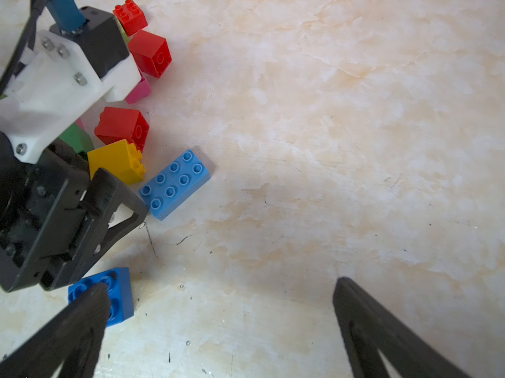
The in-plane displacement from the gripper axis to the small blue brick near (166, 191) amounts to 5.3 cm left and 3.3 cm down.
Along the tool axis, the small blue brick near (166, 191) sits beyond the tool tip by 12.0 cm.
